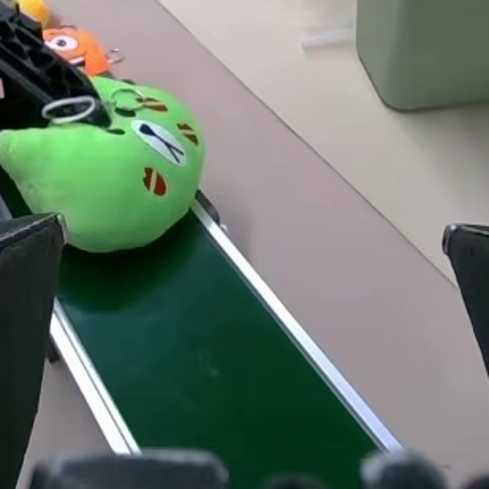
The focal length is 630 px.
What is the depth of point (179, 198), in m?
0.311
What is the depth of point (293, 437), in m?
0.247
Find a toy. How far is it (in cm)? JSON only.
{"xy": [109, 166], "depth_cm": 28.8}
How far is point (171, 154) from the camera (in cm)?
31.0
